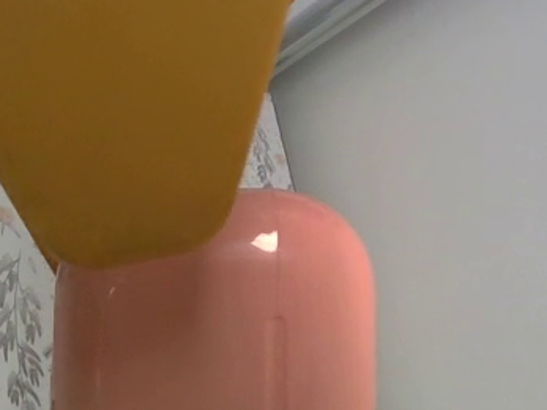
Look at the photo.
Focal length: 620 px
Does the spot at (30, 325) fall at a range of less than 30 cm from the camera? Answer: No
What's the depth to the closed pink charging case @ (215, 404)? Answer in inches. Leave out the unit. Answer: 2.9
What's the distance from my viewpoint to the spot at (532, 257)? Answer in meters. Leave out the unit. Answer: 0.622
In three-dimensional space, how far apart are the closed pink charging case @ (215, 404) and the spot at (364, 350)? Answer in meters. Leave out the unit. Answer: 0.021
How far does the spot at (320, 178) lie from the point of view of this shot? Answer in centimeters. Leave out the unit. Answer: 80.1
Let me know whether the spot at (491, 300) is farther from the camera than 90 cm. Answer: No
